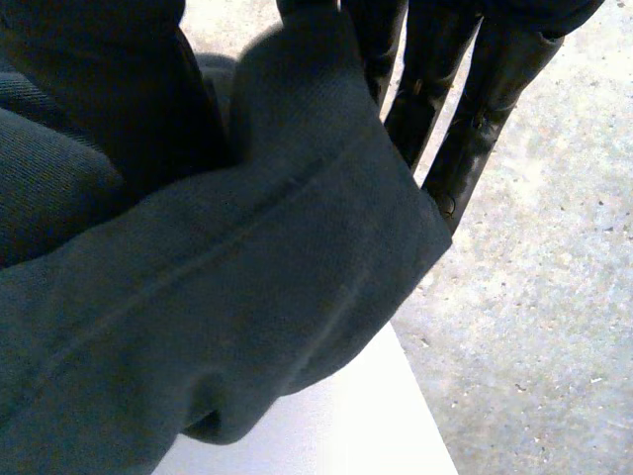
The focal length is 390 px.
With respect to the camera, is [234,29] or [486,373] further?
[486,373]

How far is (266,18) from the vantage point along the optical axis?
435mm

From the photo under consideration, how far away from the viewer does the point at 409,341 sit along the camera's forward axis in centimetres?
54.4

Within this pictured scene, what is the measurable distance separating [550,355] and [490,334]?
0.325 ft

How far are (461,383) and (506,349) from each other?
8.1 cm

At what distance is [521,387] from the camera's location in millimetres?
568

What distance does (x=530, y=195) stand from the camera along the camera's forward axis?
19.43 inches

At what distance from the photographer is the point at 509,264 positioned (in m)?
0.517

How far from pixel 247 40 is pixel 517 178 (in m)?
0.367

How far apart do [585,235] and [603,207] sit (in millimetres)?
41

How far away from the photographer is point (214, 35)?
1.438 ft

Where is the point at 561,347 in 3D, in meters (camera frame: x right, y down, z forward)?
(0.355, 0.162, 0.551)

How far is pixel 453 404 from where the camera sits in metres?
0.576

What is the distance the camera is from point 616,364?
1.839 feet

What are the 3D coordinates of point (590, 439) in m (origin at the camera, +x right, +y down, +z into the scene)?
(0.429, 0.317, 0.596)

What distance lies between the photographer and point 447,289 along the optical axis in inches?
20.64

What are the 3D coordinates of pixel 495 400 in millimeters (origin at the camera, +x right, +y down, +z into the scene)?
(270, 246, 574)

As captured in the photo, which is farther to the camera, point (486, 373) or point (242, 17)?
point (486, 373)

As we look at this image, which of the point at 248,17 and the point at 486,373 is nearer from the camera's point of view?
the point at 248,17

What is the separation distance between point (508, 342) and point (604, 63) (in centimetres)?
37.2

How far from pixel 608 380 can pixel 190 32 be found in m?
0.736
